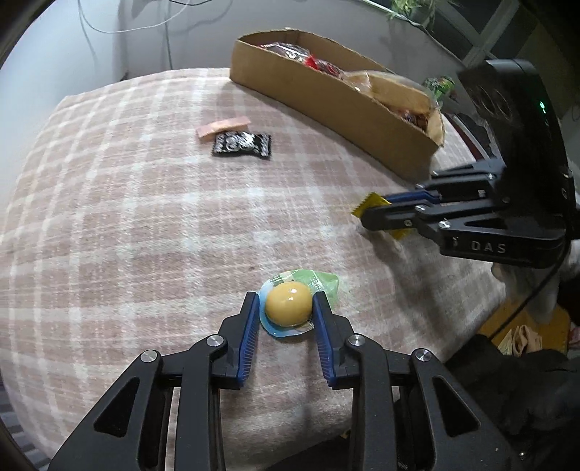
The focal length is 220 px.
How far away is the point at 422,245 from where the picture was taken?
186 mm

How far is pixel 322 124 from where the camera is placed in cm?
22.2

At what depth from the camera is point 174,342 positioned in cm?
10.9

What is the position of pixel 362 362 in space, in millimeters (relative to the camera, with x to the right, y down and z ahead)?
(26, 42, 65)

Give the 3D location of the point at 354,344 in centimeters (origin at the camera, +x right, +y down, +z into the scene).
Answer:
(2.5, 3.8, 7.4)

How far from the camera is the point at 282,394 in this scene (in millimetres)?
111

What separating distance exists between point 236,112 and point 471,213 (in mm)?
223

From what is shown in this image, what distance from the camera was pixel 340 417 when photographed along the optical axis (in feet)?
0.356

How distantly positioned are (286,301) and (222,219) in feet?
0.244

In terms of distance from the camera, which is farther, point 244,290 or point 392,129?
point 392,129

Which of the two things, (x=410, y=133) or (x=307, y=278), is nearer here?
(x=307, y=278)

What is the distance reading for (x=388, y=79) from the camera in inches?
6.46

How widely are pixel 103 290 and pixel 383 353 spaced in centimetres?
15.9

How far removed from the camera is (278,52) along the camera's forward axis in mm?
175

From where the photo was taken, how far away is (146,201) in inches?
5.48

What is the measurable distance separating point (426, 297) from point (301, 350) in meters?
0.122

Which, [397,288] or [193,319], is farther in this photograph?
[397,288]
